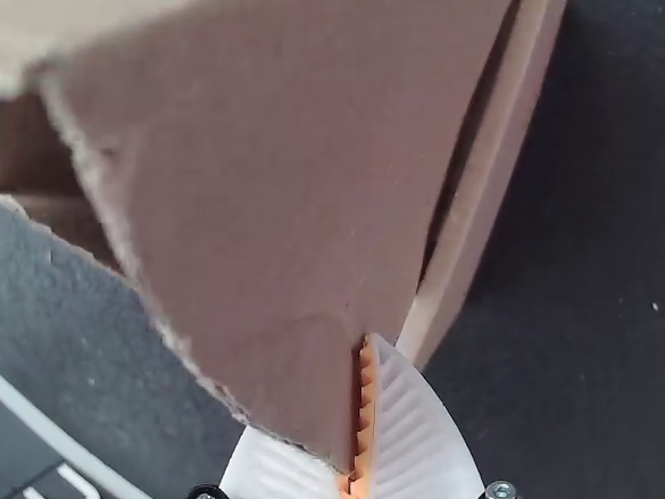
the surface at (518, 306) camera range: 23 cm
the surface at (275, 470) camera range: 11 cm
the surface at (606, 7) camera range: 19 cm
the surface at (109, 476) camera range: 35 cm
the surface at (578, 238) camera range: 21 cm
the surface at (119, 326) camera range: 31 cm
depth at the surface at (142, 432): 33 cm
